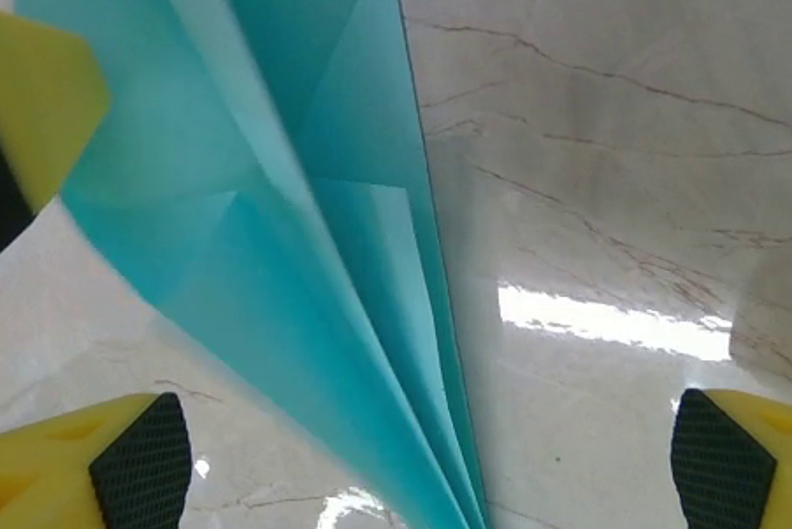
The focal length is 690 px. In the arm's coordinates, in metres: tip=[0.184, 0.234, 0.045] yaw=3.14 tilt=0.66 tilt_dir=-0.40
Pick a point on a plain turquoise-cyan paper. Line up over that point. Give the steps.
Plain turquoise-cyan paper: pixel (248, 181)
Where the gripper would land: (550, 327)
Gap right in the picture: about -0.071 m
Gap up in the picture: about 0.018 m
Picture right, in the arm's axes = (cos(yaw), sin(yaw)) = (cos(3.14), sin(3.14)) = (-1.000, 0.002)
Picture up, in the arm's axes = (-sin(yaw), cos(yaw)) = (-0.002, -1.000)
Move = gap right * picture right + gap up * picture up = -0.071 * (-1.000, 0.002) + 0.018 * (-0.002, -1.000) = (0.071, -0.018) m
New position = tip + move = (0.184, 0.234) + (0.071, -0.018) = (0.255, 0.216) m
Length of the move = sqrt(0.071^2 + (-0.018)^2) = 0.073 m
Lined up already (within 0.02 m)? 0.073 >= 0.02, so no
